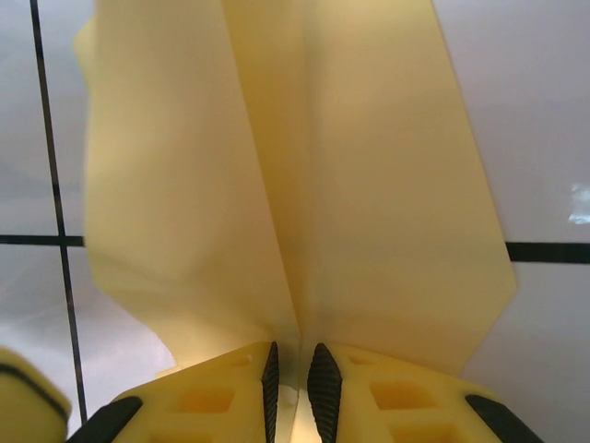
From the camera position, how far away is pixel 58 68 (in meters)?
0.121

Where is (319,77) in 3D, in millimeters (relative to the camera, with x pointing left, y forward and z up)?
(-6, 84, 34)

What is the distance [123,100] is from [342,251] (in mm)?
80

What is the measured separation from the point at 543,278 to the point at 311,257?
4.9 cm

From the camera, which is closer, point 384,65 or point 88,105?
point 384,65

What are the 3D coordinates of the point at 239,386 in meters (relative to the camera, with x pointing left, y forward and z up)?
(0.010, 0.068, -0.030)

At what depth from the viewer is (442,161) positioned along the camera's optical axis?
0.247 feet

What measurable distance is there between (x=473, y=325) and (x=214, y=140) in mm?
76

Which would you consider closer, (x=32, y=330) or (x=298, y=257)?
(x=298, y=257)

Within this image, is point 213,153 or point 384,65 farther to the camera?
point 213,153

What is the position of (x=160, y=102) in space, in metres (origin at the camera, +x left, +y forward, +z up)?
(0.038, 0.104, 0.035)

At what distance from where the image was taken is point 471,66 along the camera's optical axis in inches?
2.79

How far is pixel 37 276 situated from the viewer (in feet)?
0.462

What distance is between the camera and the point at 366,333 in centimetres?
8.6

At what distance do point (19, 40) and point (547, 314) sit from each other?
0.584ft

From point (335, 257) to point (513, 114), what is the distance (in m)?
0.047

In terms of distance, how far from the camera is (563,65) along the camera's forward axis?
6.5 centimetres

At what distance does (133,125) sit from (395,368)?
0.098 m

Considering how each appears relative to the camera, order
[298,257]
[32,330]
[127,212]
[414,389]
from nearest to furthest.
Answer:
[414,389]
[298,257]
[127,212]
[32,330]

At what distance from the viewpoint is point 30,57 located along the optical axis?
0.127m

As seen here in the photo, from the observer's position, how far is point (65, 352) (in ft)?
0.455

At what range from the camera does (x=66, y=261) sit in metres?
0.132

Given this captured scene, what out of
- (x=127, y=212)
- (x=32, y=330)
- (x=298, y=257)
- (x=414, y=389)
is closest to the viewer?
(x=414, y=389)
